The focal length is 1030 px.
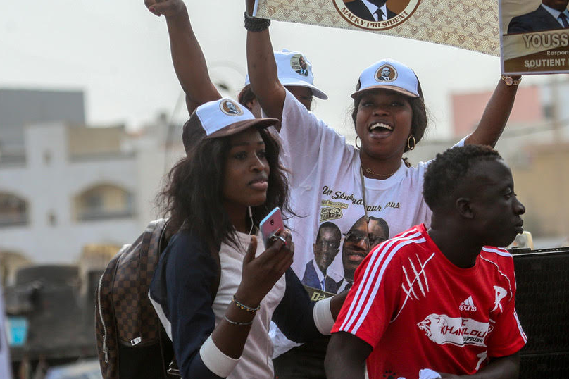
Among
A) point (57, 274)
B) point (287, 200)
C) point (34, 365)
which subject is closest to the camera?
point (287, 200)

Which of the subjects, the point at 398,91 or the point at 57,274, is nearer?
the point at 398,91

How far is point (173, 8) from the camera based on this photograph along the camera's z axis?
4.21 m

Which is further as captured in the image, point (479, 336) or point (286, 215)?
point (286, 215)

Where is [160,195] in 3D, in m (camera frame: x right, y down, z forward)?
(-0.44, 0.02, 3.66)

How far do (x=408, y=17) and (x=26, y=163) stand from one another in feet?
182

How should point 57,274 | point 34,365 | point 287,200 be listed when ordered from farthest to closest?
point 57,274 → point 34,365 → point 287,200

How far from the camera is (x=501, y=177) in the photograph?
3.33 meters

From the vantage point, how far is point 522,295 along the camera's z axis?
442 centimetres

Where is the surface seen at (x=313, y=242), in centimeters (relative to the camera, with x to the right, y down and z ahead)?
(12, 21, 416)

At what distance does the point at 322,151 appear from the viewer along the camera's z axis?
430 cm

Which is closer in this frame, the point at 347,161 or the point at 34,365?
the point at 347,161

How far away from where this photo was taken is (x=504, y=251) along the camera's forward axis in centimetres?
358

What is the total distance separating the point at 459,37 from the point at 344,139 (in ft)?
2.65

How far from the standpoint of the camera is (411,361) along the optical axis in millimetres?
3269

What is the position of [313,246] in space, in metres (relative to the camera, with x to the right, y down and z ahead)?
(0.12, 0.23, 4.15)

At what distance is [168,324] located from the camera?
11.0 ft

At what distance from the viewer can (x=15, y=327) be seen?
2047 cm

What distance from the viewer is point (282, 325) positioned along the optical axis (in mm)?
3793

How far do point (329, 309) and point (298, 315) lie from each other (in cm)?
12

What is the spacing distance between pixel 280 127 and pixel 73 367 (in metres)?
14.5

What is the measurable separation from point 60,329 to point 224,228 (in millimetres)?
16775

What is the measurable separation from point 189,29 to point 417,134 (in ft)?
3.69
